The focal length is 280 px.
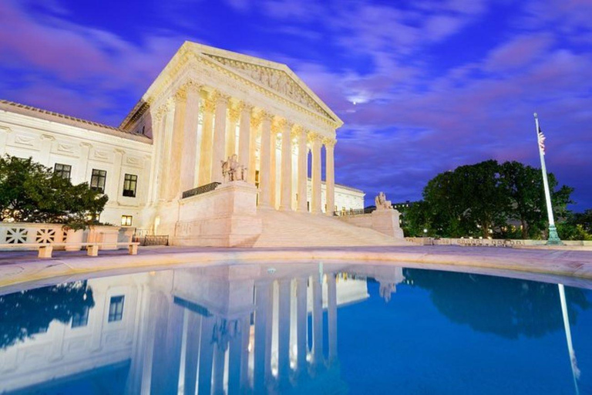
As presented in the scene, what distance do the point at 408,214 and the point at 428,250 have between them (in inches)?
1262

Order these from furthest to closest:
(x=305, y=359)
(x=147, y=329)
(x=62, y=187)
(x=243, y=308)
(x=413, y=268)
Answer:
1. (x=62, y=187)
2. (x=413, y=268)
3. (x=243, y=308)
4. (x=147, y=329)
5. (x=305, y=359)

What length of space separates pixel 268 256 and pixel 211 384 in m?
9.13

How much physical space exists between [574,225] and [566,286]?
58.5 meters

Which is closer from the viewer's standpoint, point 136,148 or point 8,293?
point 8,293

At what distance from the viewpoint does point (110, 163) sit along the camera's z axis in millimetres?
28094

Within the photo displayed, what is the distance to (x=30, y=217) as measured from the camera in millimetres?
13148

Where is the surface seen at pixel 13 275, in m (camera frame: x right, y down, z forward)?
(-5.79, 1.60, 5.80)

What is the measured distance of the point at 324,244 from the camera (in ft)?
65.0

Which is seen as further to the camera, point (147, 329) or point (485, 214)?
point (485, 214)

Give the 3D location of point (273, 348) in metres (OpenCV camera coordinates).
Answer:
(-0.24, 1.62, 3.05)

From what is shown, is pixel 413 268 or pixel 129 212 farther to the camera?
pixel 129 212

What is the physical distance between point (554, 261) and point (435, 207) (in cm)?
3436

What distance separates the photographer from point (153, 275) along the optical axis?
294 inches

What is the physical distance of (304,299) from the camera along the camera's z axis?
508cm

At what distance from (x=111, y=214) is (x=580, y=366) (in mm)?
32116

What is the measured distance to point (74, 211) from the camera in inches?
522

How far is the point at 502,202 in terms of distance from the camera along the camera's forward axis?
1398 inches

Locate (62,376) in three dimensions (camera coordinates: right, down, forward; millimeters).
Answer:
(-1919, 1470, 2322)

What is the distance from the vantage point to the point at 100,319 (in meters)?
3.95

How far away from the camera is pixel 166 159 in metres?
27.0

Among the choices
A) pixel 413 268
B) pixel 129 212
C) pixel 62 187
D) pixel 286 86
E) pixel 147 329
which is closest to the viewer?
pixel 147 329

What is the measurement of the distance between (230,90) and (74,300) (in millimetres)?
26474
